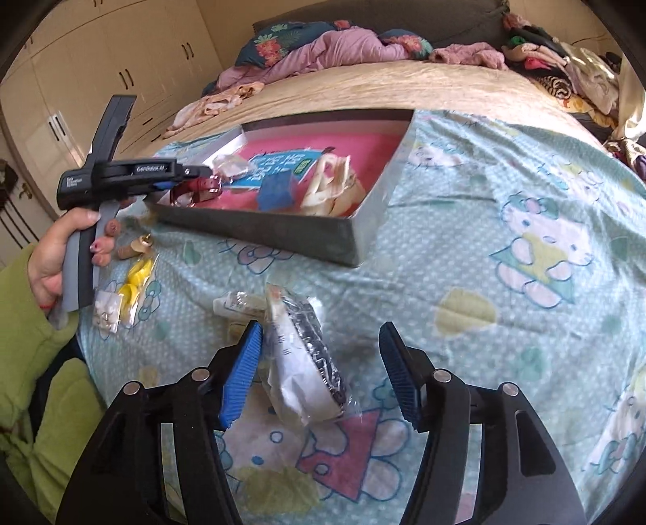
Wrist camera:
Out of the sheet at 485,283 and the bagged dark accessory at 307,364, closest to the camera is the bagged dark accessory.
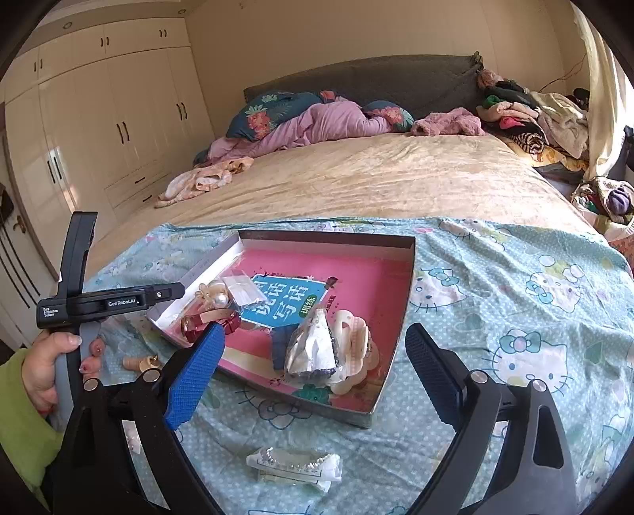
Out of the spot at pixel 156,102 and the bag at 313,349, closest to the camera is the bag at 313,349.
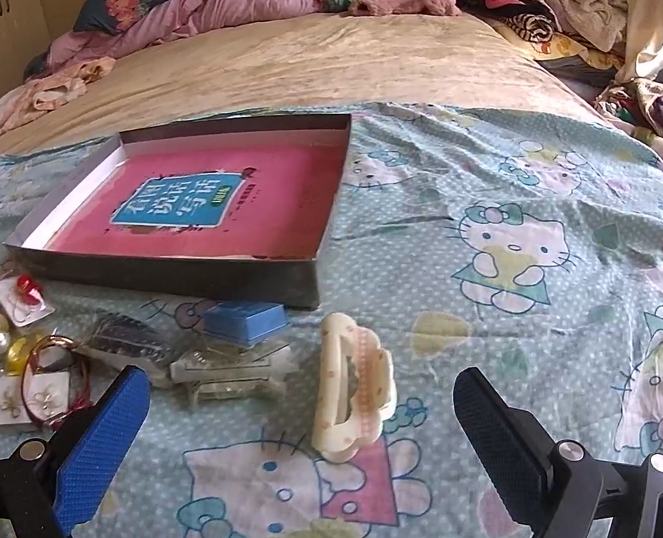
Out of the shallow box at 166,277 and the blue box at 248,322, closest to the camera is the blue box.
